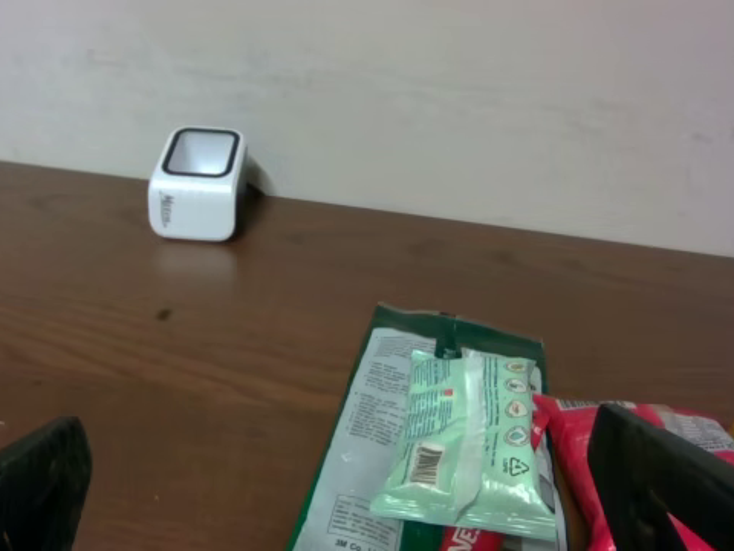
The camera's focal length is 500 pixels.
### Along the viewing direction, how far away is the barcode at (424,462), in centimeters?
About 26.4cm

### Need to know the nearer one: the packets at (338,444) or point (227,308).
The packets at (338,444)

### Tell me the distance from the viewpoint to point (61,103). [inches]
About 23.5in

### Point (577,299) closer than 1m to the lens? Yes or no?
Yes

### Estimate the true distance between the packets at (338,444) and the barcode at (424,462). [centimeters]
About 5.4cm

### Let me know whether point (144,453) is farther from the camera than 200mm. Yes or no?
Yes

